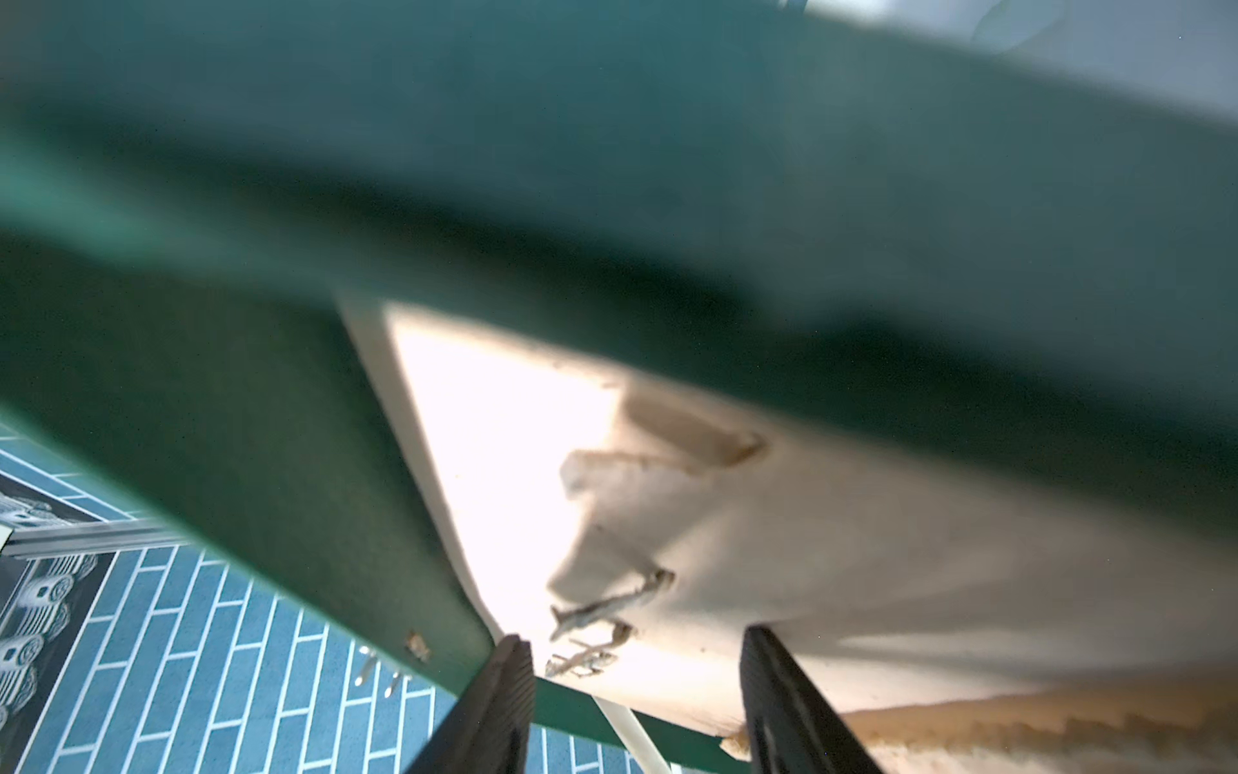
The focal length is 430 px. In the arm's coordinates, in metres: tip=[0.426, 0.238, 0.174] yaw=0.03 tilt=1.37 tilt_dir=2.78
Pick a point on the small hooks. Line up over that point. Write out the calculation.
Small hooks: at (609, 602)
Spot straight below the gripper: (698, 640)
Gap right in the image ≈ -0.002 m
Gap up in the image ≈ 0.009 m
Image right, in the arm's axes = (cos(yaw), sin(yaw)) = (cos(0.03), sin(0.03)) = (1.000, 0.030)
Image up, in the arm's axes = (-sin(yaw), cos(yaw)) = (-0.030, 1.000)
Move = gap right × image right + gap up × image up = -0.002 × (1.000, 0.030) + 0.009 × (-0.030, 1.000) = (-0.002, 0.009) m
New position = tip + move = (0.426, 0.238) + (-0.002, 0.009) = (0.424, 0.247) m
Distance to move = √((-0.002)² + 0.009²) = 0.009 m
Lined up already (within 0.02 m)? 0.009 < 0.02, so yes
